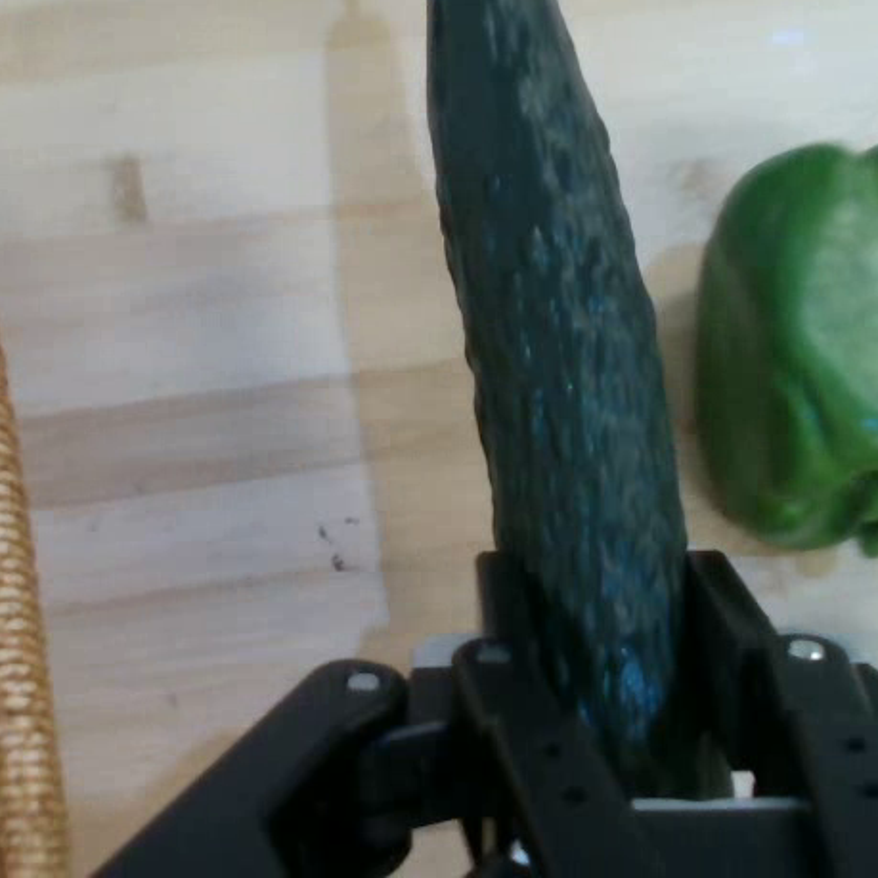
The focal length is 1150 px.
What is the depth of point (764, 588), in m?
0.276
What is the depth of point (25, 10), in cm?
32.0
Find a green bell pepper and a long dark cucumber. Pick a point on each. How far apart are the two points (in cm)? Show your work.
Green bell pepper: pixel (852, 303), depth ≈ 23.5 cm
Long dark cucumber: pixel (557, 314), depth ≈ 16.3 cm
Gap across the image ≈ 7.0 cm
Depth gap = 23.5 − 16.3 = 7.2 cm
Distance = √(gap across the image² + depth gap²) = √(7.0² + 7.2²) = 10.0 cm
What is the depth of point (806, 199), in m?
0.245
